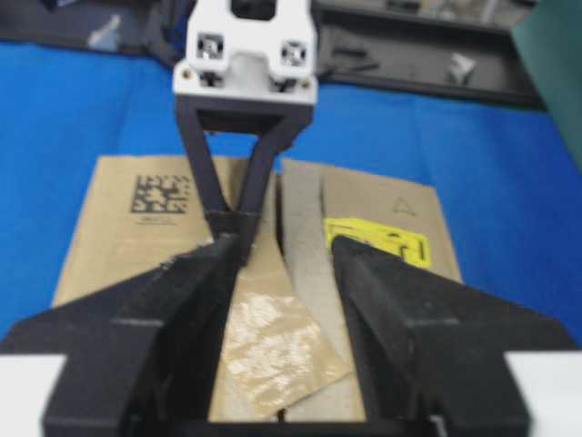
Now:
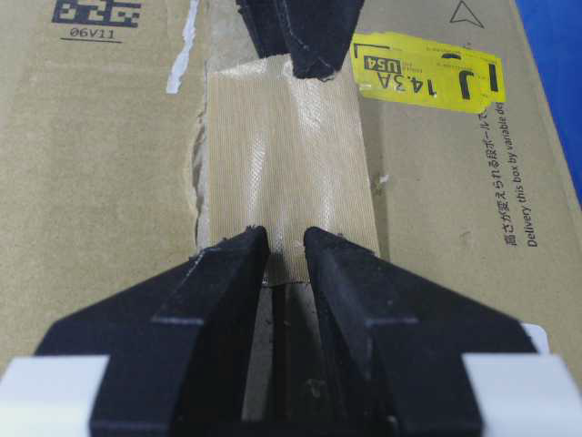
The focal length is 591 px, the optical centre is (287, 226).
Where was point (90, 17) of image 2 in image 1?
[154, 208]
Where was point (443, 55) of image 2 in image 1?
[388, 234]
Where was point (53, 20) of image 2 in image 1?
[130, 212]
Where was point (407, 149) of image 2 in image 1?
hidden
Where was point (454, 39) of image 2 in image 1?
[395, 223]
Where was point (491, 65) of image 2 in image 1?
[420, 242]
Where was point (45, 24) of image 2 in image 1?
[126, 214]
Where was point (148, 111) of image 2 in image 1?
hidden
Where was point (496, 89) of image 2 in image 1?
[423, 259]
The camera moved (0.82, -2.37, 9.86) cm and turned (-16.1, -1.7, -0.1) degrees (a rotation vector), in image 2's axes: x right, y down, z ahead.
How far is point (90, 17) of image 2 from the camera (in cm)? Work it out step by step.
Same point in image 1: (154, 208)
Lens distortion: small
Corrected for the turn = (154, 208) rotated by (16.1, 1.7, 0.1) degrees = (166, 36)
Disparity in x = 166 − 90 = 76 px
Pixels from centre = 166 − 287 = -121 px
Depth = (focal length × move right − pixels from centre × move ahead) / disparity = (591 × 0.82 − (-121) × 9.86) / 76 = (484.62 − (-1193.06)) / 76 = 1677.68 / 76 = 22.1 cm
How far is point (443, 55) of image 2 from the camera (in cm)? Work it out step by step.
Same point in image 1: (388, 234)
Lens distortion: small
Corrected for the turn = (388, 234) rotated by (16.1, 1.7, 0.1) degrees = (410, 64)
Disparity in x = 410 − 443 = -33 px
Pixels from centre = 410 − 287 = 123 px
Depth = (focal length × move right − pixels from centre × move ahead) / disparity = (591 × 0.82 − 123 × 9.86) / (-33) = (484.62 − 1212.78) / (-33) = -728.16 / (-33) = 22.1 cm
